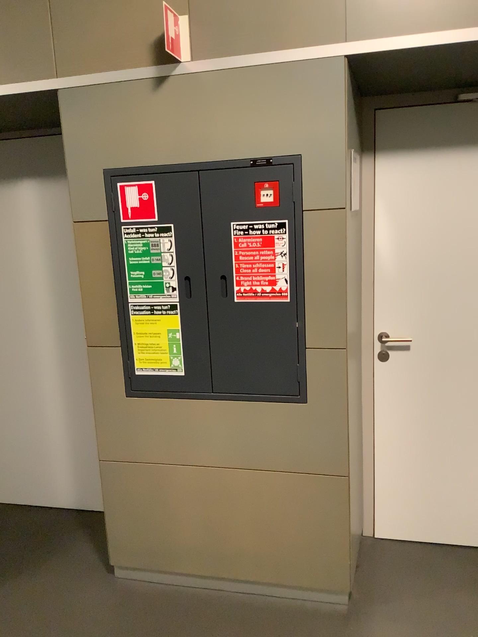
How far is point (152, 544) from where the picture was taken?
231 centimetres

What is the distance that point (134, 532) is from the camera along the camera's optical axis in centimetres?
232

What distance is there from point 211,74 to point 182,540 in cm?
186

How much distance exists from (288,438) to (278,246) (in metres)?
0.74

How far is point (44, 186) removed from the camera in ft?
8.59

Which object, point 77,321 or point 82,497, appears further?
point 82,497

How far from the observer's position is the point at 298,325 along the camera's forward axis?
1930 millimetres

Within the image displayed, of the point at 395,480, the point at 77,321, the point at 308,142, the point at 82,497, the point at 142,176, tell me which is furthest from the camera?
the point at 82,497

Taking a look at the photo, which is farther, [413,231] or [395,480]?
[395,480]

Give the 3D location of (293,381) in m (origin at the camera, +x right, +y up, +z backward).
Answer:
(0.21, -0.26, -2.01)

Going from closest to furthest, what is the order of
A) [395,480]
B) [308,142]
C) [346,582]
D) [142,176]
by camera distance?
[308,142]
[142,176]
[346,582]
[395,480]

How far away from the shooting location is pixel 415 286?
231 cm

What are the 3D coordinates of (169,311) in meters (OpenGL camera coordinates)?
(-0.27, 0.00, -2.06)

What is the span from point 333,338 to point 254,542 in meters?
0.92

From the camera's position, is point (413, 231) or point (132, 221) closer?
point (132, 221)

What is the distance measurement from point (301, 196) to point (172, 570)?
1681 mm

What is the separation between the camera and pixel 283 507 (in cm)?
212

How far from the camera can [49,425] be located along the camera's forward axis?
2.89 meters

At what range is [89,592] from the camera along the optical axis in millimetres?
2281

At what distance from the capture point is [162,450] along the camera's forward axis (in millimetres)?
2199

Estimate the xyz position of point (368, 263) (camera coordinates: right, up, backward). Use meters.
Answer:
(0.58, 0.21, -2.35)

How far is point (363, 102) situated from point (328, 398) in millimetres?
1231

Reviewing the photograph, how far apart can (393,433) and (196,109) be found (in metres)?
1.66
